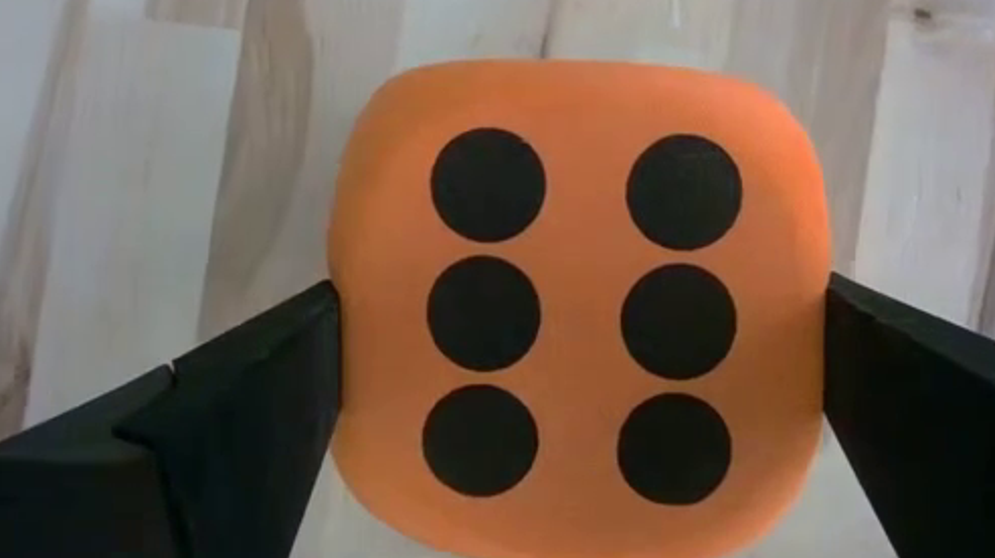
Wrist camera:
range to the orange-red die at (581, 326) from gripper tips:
1.1 cm
